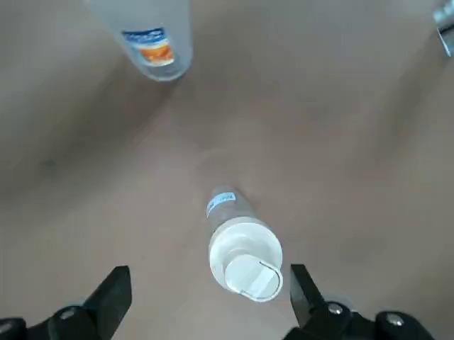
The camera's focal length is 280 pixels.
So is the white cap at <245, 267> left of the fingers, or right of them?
Right.
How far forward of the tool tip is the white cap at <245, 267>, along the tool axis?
Approximately 2.9cm.
